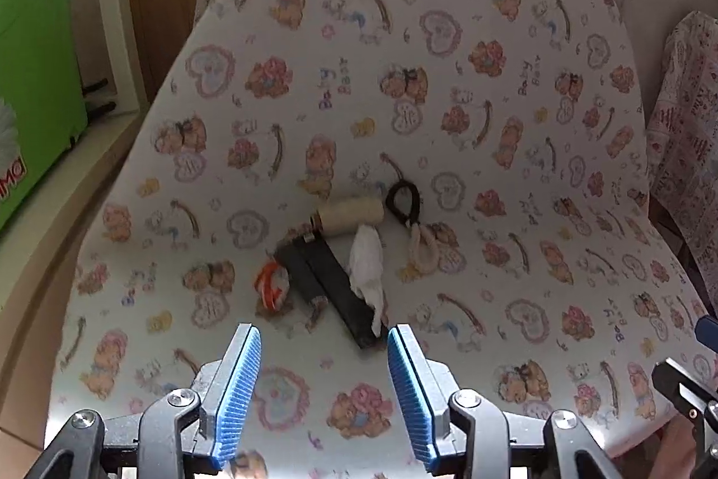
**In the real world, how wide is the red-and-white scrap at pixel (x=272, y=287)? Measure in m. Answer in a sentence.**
The width across the red-and-white scrap at pixel (x=272, y=287) works out to 0.020 meters.

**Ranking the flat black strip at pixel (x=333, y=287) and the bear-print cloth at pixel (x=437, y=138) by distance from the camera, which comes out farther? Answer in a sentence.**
Looking at the flat black strip at pixel (x=333, y=287) and the bear-print cloth at pixel (x=437, y=138), the one further back is the bear-print cloth.

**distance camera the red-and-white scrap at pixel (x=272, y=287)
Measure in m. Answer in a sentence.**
The range from the camera to the red-and-white scrap at pixel (x=272, y=287) is 0.199 meters.

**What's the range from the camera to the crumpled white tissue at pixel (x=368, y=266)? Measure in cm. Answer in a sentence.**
The crumpled white tissue at pixel (x=368, y=266) sits 19.1 centimeters from the camera.

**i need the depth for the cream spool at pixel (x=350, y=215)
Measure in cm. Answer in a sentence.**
Along the camera's viewing axis, the cream spool at pixel (x=350, y=215) is 24.5 centimeters out.

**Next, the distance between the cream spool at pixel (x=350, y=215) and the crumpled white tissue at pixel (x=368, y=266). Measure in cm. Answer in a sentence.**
From the cream spool at pixel (x=350, y=215) to the crumpled white tissue at pixel (x=368, y=266) it is 6.4 centimeters.

